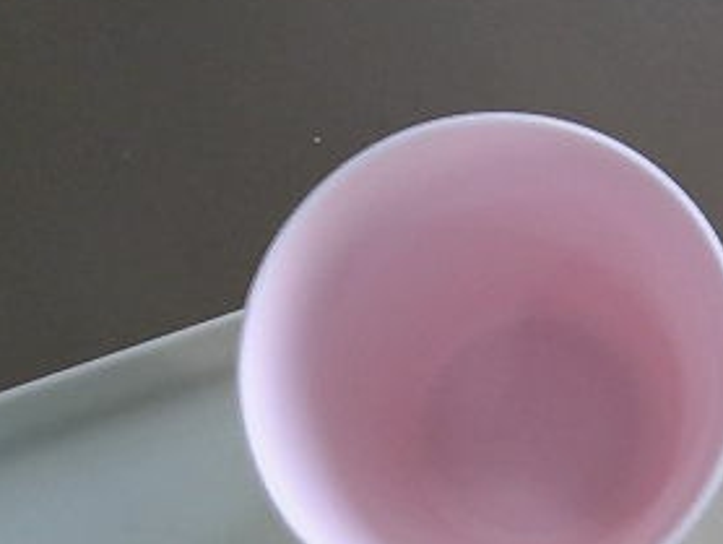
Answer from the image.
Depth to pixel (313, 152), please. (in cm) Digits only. 28.1
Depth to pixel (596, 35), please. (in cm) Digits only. 27.3
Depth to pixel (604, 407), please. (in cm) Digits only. 24.8
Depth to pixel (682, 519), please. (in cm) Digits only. 16.2
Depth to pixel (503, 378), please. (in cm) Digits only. 25.5
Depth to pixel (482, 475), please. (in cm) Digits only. 25.1
